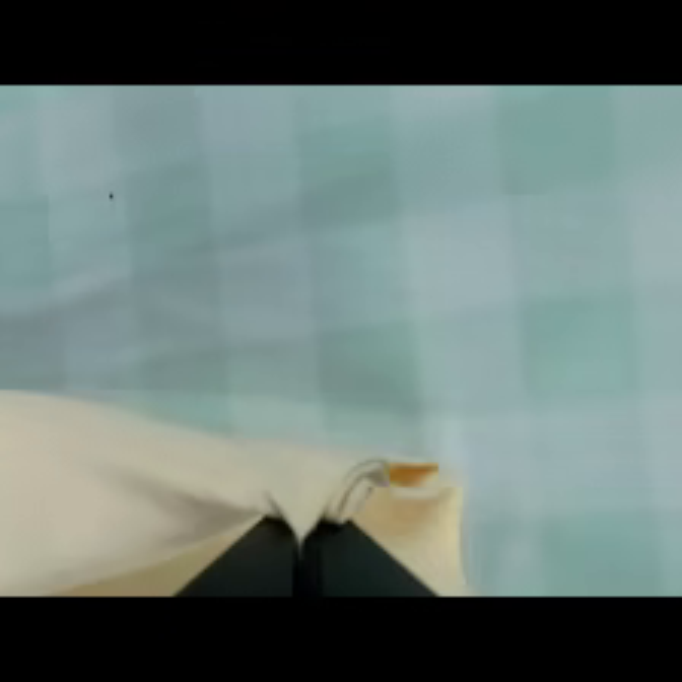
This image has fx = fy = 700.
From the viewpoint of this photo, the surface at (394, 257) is 27.1 centimeters away.
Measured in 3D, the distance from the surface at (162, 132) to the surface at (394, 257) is 11.3 centimeters.
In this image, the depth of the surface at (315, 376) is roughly 27.9 centimeters.
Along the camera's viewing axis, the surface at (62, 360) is 31.0 centimeters out.
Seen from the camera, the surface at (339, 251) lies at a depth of 27.7 centimeters.
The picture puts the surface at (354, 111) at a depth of 27.4 centimeters.
